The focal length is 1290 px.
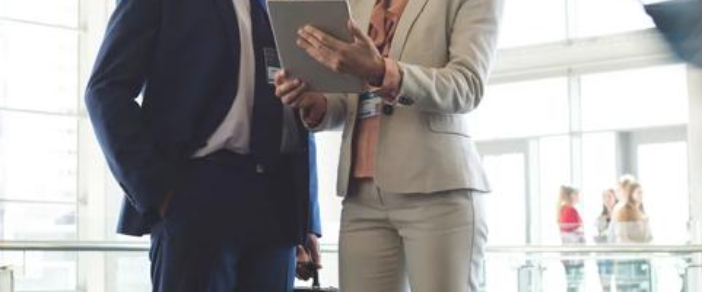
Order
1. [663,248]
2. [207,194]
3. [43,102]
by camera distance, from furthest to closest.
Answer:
[43,102]
[663,248]
[207,194]

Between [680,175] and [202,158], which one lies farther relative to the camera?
[680,175]

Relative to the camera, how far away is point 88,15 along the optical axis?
1583 centimetres

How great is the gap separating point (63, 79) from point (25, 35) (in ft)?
2.48

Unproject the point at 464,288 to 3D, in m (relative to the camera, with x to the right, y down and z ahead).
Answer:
(0.25, 0.31, 2.89)

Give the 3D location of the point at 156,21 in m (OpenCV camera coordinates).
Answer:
(-0.47, -0.30, 3.09)

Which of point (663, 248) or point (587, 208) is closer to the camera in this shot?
point (663, 248)

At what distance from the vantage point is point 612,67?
50.9 ft

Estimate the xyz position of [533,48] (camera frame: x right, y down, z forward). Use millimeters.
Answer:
(2219, -1188, 15957)

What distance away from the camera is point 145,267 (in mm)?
4661

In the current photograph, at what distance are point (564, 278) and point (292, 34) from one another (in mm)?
5229

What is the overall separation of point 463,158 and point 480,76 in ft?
0.63

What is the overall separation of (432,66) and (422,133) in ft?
0.63

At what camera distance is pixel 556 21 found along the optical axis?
52.0 feet

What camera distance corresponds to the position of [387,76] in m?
2.75

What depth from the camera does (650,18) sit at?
2.19m

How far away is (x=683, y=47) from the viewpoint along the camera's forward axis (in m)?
2.13

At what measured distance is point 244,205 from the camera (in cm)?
302

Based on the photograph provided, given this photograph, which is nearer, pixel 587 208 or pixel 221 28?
pixel 221 28

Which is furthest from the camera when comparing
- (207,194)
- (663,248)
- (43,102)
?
(43,102)

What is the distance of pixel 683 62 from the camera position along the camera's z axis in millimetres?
2161

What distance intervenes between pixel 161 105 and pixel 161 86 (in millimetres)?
50

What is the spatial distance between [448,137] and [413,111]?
0.32 ft
